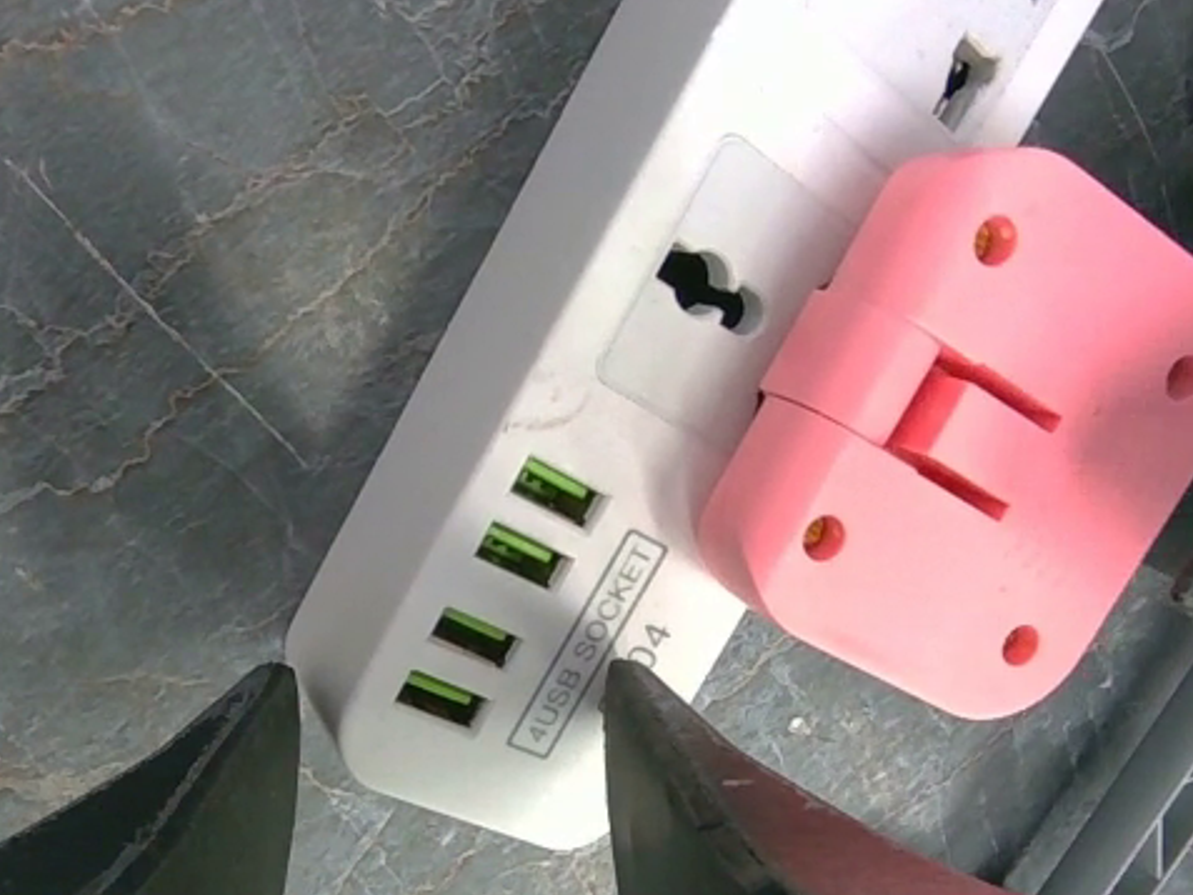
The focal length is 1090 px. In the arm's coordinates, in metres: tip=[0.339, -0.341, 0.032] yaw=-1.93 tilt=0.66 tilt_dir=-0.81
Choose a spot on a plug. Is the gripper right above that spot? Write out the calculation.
Plug: at (1006, 376)
Going straight down, the gripper lands at: (445, 690)
Gap right in the image ≈ 0.064 m
Gap up in the image ≈ 0.044 m
Image right, in the arm's axes = (cos(yaw), sin(yaw)) = (cos(-1.93), sin(-1.93)) = (-0.352, -0.936)
Image up, in the arm's axes = (-sin(yaw), cos(yaw)) = (0.936, -0.352)
Move = gap right × image right + gap up × image up = 0.064 × (-0.352, -0.936) + 0.044 × (0.936, -0.352) = (0.019, -0.075) m
Goal = tip + move = (0.339, -0.341) + (0.019, -0.075) = (0.358, -0.416) m
Distance to move = √(0.019² + (-0.075)²) = 0.077 m
Lined up (within 0.02 m)? 0.077 ≥ 0.02, so no
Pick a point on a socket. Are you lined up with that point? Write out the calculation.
Socket: at (771, 71)
Going straight down, the gripper lands at: (445, 690)
Gap right in the image ≈ 0.039 m
Gap up in the image ≈ 0.079 m
Image right, in the arm's axes = (cos(yaw), sin(yaw)) = (cos(-1.93), sin(-1.93)) = (-0.352, -0.936)
Image up, in the arm's axes = (-sin(yaw), cos(yaw)) = (0.936, -0.352)
Move = gap right × image right + gap up × image up = 0.039 × (-0.352, -0.936) + 0.079 × (0.936, -0.352) = (0.060, -0.064) m
Goal = tip + move = (0.339, -0.341) + (0.060, -0.064) = (0.399, -0.405) m
Distance to move = √(0.060² + (-0.064)²) = 0.088 m
Lined up (within 0.02 m)? 0.088 ≥ 0.02, so no
